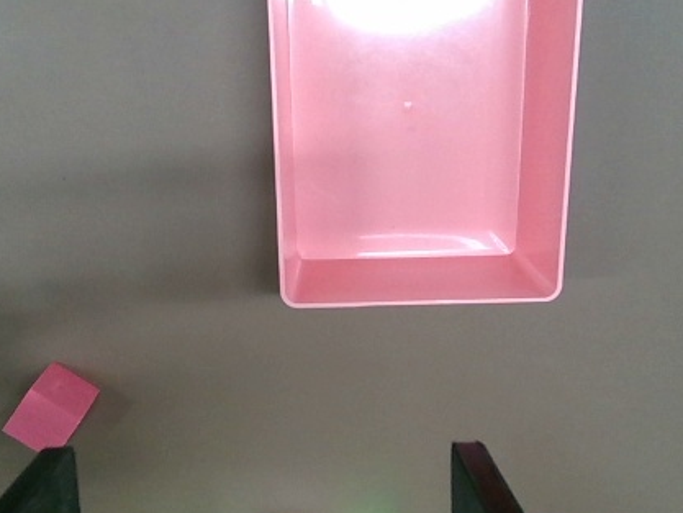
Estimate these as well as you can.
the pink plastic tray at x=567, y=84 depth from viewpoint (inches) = 20
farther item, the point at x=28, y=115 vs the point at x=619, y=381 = point at x=619, y=381
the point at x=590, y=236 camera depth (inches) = 25
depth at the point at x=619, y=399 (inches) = 28
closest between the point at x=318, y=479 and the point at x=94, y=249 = point at x=94, y=249
